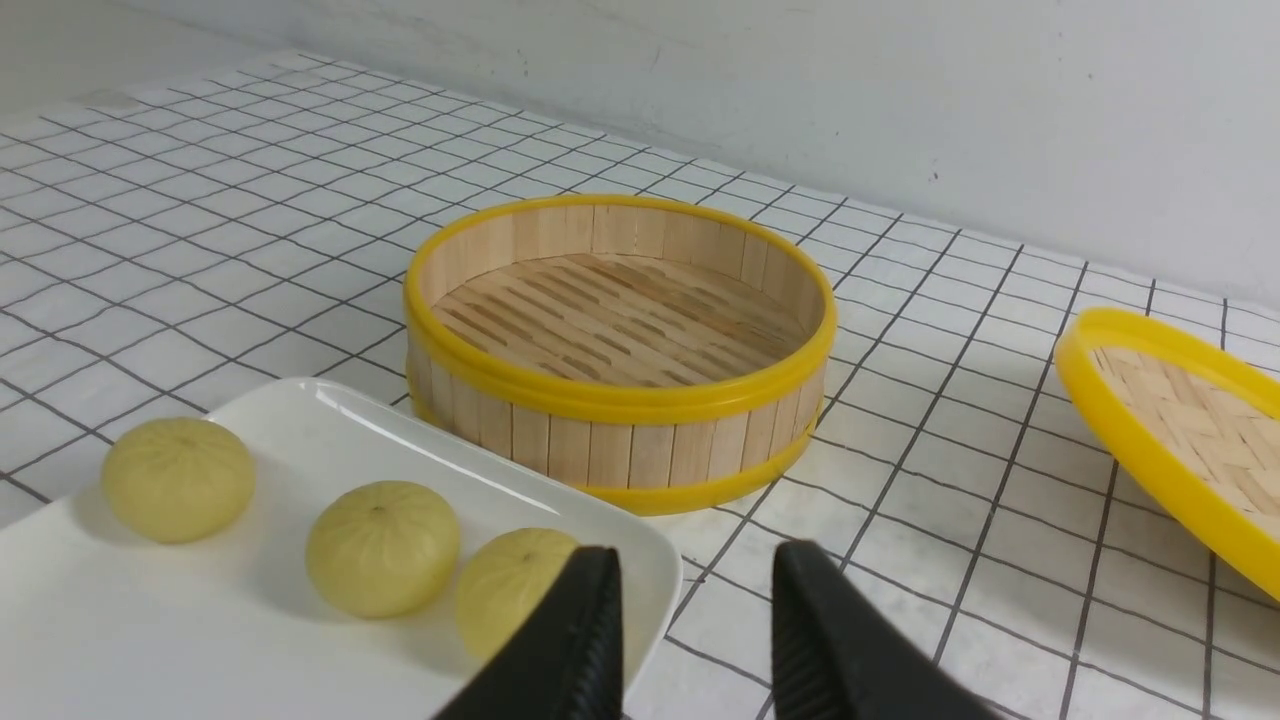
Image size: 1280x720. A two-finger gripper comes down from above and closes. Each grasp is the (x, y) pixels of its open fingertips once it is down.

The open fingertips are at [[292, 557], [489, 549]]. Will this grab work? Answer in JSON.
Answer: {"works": true}

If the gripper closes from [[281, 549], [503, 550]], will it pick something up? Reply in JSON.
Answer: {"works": true}

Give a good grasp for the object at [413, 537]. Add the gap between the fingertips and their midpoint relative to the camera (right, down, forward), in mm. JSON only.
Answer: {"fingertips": [[281, 591], [488, 540]], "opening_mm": 78, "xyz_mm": [-106, 74, 356]}

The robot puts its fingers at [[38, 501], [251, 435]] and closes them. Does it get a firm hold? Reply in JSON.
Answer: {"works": false, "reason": "slips"}

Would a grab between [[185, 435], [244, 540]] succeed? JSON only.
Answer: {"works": true}

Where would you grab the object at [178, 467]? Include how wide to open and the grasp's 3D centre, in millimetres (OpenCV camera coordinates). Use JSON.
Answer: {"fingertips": [[84, 529], [281, 462]], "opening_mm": 77, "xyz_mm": [-197, 49, 381]}

